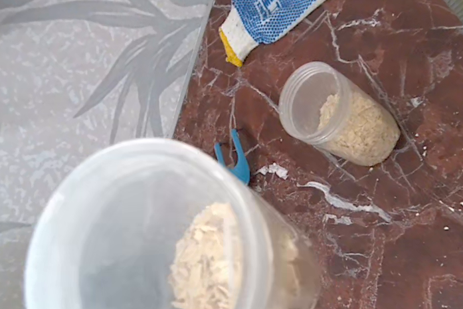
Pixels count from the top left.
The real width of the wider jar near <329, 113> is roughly 2.3in.
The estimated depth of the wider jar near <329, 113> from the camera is 15.4in.
